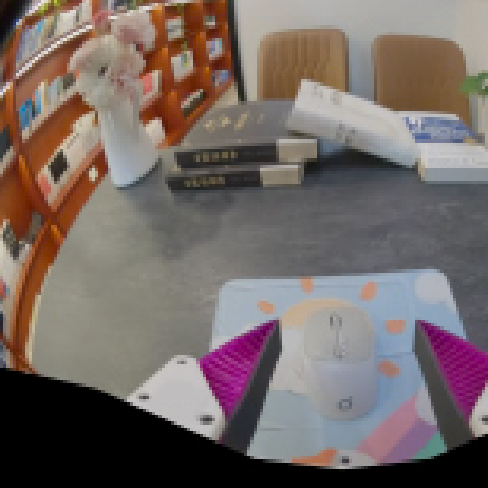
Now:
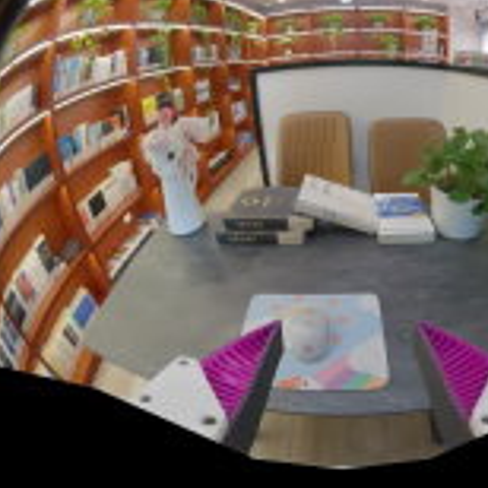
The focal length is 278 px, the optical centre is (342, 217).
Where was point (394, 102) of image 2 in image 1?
[399, 22]
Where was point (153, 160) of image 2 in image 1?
[82, 81]
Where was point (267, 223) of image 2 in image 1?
[243, 152]
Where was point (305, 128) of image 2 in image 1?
[292, 47]
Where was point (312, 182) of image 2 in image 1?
[313, 88]
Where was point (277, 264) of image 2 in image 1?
[261, 220]
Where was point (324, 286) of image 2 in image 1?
[350, 258]
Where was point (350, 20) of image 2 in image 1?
out of view
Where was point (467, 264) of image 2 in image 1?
out of view
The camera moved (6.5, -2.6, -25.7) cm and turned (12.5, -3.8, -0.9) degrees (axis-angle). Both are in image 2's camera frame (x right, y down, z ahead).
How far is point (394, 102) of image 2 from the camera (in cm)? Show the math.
Match in image 1: (399, 22)
Lens distortion: too large to triangulate
Estimated depth ≈ 149.7 cm
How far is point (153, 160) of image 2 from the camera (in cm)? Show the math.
Match in image 1: (82, 81)
Lens distortion: too large to triangulate
Estimated depth ≈ 56.7 cm
